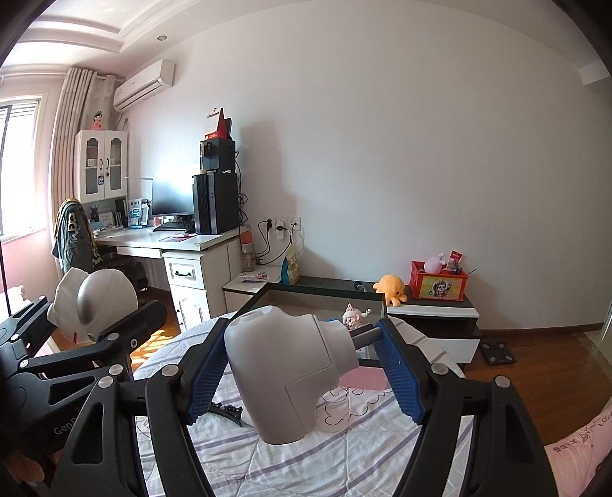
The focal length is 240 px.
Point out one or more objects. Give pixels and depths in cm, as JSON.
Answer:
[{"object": "dark open box", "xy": [326, 296], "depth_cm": 54.1}, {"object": "red bin", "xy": [438, 286], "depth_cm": 120.4}, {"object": "orange plush", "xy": [391, 288], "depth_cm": 119.8}, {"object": "desk", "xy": [141, 239], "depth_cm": 137.2}]

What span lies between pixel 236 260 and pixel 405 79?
1.62m

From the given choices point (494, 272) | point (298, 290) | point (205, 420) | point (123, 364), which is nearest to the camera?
point (123, 364)

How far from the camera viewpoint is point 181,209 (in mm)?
1572

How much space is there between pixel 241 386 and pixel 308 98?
1642 millimetres

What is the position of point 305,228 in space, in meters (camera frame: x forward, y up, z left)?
(1.546, 0.125, 0.002)

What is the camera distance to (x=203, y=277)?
3.875ft

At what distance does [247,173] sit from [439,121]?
132.6 centimetres

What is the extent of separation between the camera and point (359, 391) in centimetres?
30.5

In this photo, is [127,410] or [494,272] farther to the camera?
[494,272]

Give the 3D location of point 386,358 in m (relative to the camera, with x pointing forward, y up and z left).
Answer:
(0.093, -0.047, -0.035)

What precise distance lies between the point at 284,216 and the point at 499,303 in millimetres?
1681

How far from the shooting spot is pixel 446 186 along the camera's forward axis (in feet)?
4.16

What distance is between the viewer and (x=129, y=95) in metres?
1.49

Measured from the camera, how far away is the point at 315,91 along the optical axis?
1.33 metres

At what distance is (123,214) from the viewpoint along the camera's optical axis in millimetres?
1932

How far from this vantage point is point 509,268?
48.72 inches

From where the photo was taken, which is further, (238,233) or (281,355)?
(238,233)
